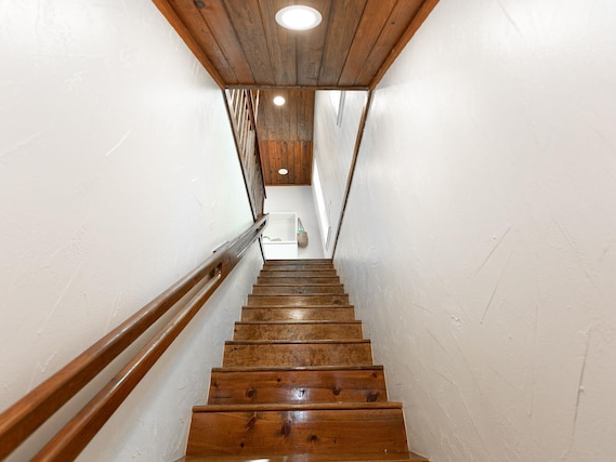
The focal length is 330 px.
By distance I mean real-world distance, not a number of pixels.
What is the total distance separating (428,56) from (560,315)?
3.11 ft

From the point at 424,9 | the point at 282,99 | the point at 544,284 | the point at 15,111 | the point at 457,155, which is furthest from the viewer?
the point at 282,99

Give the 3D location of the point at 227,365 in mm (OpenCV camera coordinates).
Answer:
(-460, 769, 1888)

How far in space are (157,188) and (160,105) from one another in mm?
280

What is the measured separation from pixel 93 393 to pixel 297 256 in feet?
18.1

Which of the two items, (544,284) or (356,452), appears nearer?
(544,284)

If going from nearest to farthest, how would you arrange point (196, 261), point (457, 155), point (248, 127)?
point (457, 155) → point (196, 261) → point (248, 127)

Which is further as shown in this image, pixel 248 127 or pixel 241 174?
pixel 248 127

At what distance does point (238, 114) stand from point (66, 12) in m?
1.76

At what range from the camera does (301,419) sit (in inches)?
55.7

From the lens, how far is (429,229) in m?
1.15

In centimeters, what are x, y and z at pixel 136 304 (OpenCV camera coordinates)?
(-47, 20, 90)

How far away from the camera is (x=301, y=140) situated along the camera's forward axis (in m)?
5.88

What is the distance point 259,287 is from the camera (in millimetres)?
3049

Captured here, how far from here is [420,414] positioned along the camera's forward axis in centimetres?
125

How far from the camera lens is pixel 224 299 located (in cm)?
197

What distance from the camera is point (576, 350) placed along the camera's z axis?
56cm

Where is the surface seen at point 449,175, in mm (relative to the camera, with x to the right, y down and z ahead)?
(419, -163, 995)

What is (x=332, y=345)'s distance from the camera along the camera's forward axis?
6.43 feet

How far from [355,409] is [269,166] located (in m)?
5.54

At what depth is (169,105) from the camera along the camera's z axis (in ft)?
3.76

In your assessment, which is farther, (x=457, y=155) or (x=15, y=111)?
(x=457, y=155)

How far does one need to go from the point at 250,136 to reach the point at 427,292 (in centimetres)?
234
